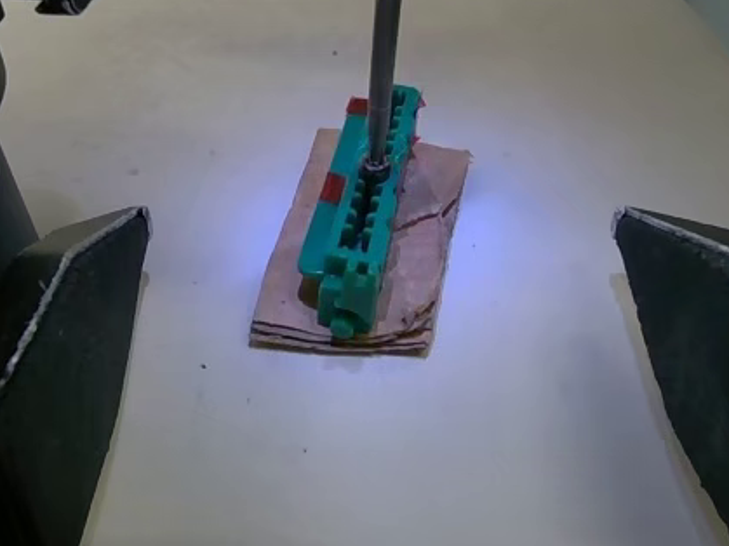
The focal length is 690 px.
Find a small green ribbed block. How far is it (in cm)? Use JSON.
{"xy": [343, 254], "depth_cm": 9.6}
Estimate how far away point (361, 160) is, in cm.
10.8
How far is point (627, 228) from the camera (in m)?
0.097
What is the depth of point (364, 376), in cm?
9.8
